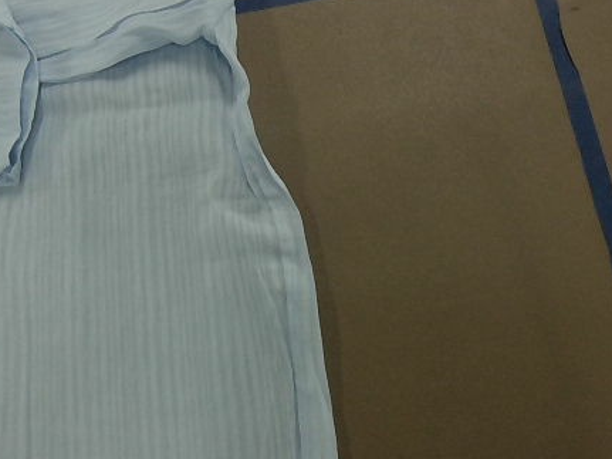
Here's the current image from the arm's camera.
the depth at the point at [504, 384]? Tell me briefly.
About 275 mm.

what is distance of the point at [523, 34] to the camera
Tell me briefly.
Maybe 321 mm.

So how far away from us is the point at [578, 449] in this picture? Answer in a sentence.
It's about 265 mm away.

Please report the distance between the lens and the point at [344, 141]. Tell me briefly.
Close to 314 mm.

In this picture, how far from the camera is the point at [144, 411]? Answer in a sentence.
It's 285 mm away.

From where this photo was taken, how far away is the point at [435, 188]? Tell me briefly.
Depth: 302 mm.

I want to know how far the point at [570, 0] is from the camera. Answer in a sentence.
It's 324 mm away.

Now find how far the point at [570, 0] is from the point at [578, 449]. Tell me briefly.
About 208 mm, straight-line.

